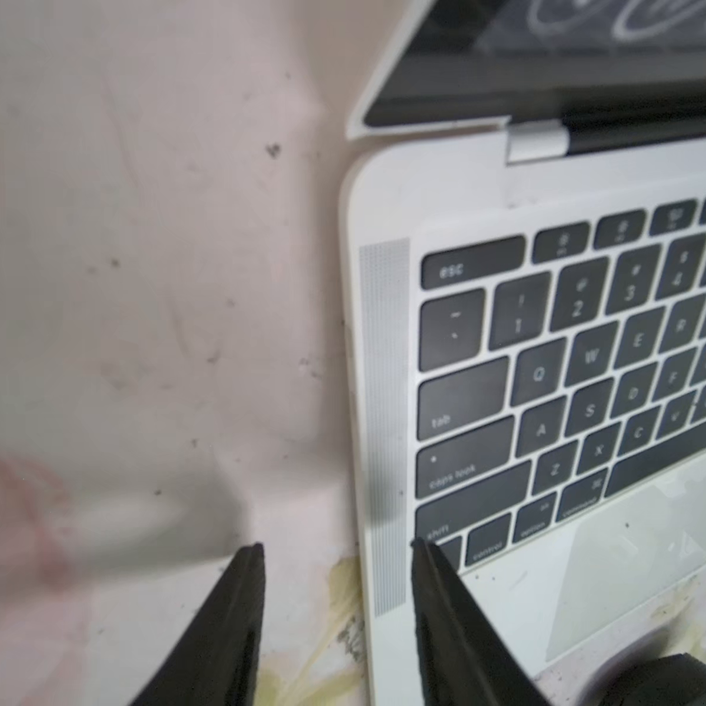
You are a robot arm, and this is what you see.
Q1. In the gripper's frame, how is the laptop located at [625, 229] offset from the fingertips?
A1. 6.7 cm right, 6.9 cm up, 3.1 cm forward

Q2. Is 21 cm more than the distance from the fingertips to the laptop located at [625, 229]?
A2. yep

